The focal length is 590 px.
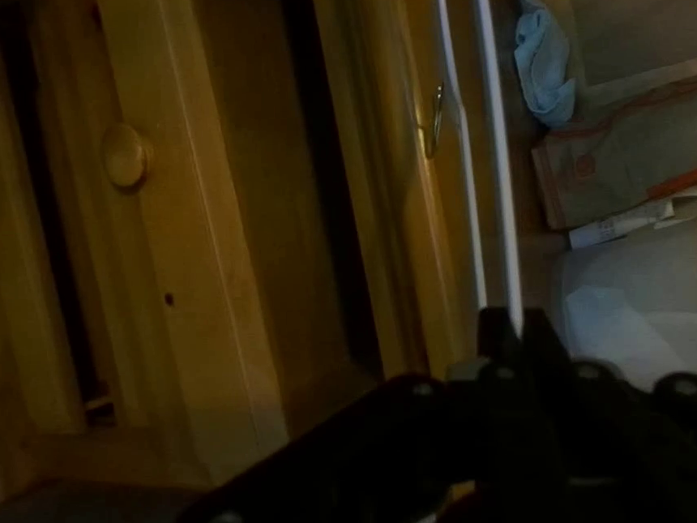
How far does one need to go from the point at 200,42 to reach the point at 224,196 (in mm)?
108

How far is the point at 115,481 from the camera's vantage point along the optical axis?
82.4 cm

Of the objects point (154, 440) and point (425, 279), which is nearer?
point (425, 279)

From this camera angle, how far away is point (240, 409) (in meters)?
0.456

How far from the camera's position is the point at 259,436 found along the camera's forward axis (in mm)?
453

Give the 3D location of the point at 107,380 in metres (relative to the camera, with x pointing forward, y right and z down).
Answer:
(0.817, -0.315, 0.158)

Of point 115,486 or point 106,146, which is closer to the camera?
point 106,146

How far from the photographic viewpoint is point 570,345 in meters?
0.635

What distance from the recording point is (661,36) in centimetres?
67.5

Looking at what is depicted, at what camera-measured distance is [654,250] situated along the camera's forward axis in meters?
0.606

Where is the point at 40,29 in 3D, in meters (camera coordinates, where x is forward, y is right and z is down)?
(0.743, -0.359, -0.272)

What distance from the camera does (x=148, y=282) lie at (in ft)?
1.614

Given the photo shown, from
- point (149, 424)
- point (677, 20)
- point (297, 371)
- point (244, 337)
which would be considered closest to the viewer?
point (244, 337)

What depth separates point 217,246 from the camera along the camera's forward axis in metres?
0.438

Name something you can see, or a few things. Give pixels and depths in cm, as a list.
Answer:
- hook (434, 131): 45.5 cm

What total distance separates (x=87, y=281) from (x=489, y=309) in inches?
29.74

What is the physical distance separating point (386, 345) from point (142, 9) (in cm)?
32.3

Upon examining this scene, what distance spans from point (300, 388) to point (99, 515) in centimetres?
54.4
